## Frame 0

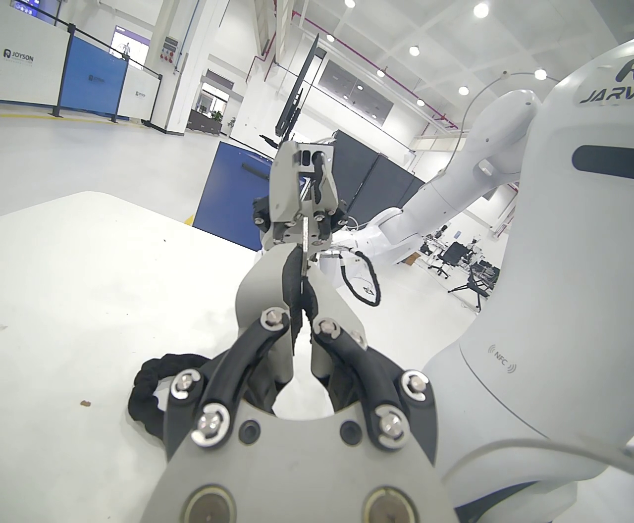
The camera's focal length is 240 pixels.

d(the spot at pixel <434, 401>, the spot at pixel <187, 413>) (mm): 72
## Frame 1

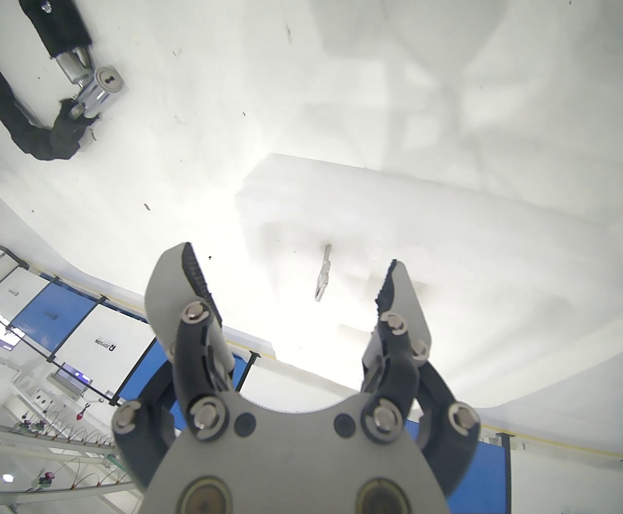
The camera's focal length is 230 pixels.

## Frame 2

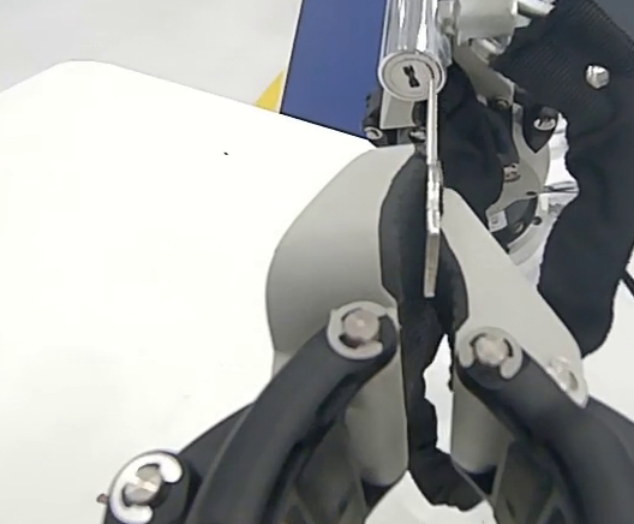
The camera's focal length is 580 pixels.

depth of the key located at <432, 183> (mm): 123
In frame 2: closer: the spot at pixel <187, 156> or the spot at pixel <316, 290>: spot at pixel <316, 290>
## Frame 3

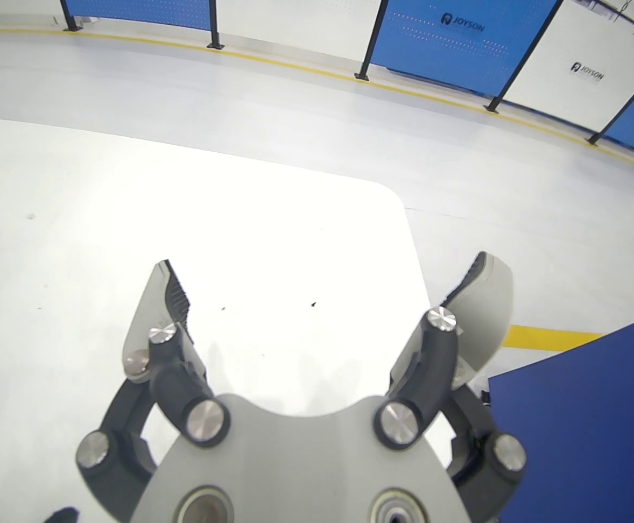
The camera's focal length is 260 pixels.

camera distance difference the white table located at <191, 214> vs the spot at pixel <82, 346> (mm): 104
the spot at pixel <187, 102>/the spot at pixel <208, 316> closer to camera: spot at pixel <208, 316>
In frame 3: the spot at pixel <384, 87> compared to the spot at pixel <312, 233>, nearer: spot at pixel <312, 233>
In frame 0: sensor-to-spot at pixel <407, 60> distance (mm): 4791
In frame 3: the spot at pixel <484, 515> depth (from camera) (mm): 55
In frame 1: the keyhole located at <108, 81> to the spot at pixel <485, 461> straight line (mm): 3298
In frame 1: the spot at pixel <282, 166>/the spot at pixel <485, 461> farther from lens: spot at pixel <485, 461>
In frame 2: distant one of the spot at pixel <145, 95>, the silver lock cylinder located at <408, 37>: spot at pixel <145, 95>
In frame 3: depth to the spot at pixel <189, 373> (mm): 74
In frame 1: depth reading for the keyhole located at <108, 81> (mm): 142
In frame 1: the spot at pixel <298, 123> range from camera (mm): 133
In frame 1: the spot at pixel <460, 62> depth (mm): 90
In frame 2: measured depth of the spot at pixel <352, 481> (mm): 96
